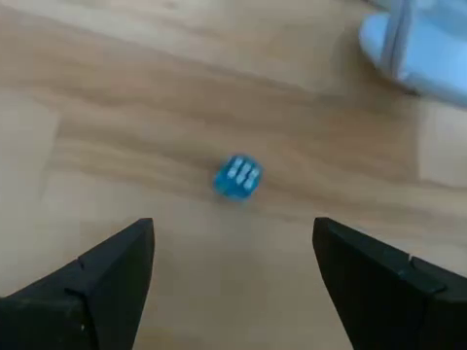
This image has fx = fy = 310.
Question: Which is the more distant of the white stand and the bench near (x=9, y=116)?
1: the bench
2: the white stand
Answer: 2

Question: How far does the camera sit from the small blue die?
1: 6 cm
2: 13 cm
3: 9 cm
Answer: 2

